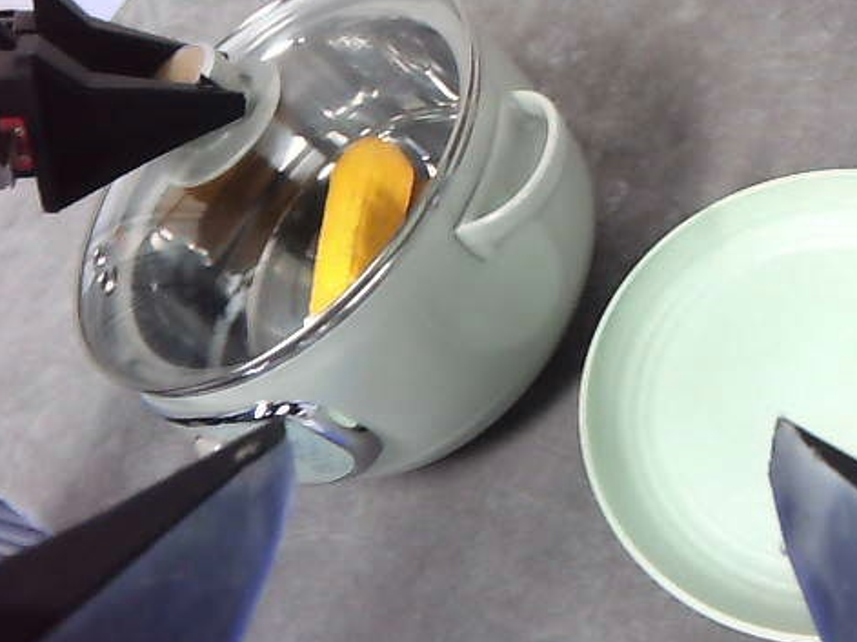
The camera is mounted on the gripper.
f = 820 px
Input: How distant is the steamer at (481, 304) from the gripper fingertips?
Output: Measured from the fingertips, the steamer at (481, 304) is 223 millimetres away.
Input: How far forward is the yellow corn at (361, 219), measured from the fingertips along where the gripper points?
Output: Moving straight along its axis, the tool tip reaches the level of the yellow corn at (361, 219) after 297 millimetres.
Input: Gripper needs to go left or right to reach the plate at (845, 391)?
Output: Relative to my fingers, the plate at (845, 391) is on my right.
Input: How far does the arm still need to advance before the fingertips are even with the plate at (845, 391)?
Output: Measured along the approach axis, the fingertips are short of the plate at (845, 391) by 187 millimetres.
